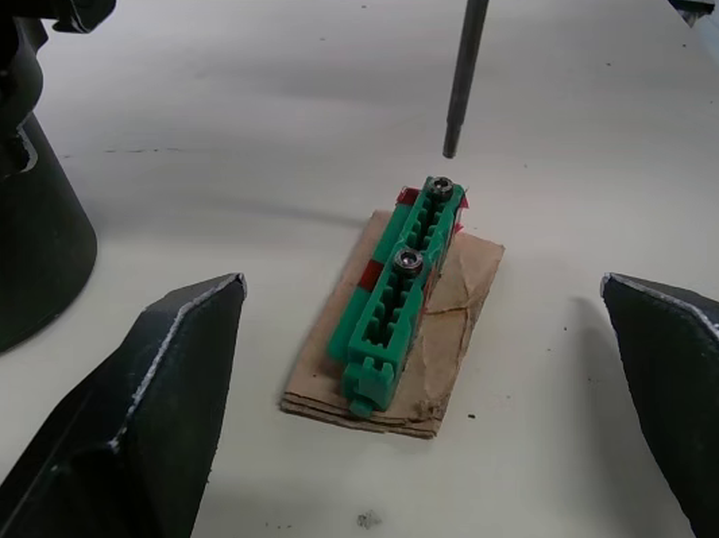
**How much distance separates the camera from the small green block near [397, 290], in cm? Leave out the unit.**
9.5

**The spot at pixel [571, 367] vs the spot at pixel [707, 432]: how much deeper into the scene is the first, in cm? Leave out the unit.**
3.1

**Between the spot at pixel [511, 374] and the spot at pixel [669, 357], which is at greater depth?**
spot at pixel [511, 374]

